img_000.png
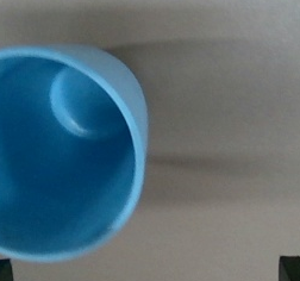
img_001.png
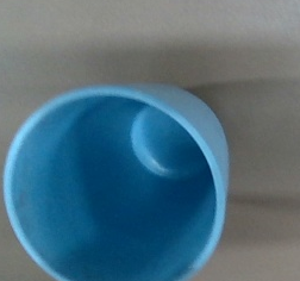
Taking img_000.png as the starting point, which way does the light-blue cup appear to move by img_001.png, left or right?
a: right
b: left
a

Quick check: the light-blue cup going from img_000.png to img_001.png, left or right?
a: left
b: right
b

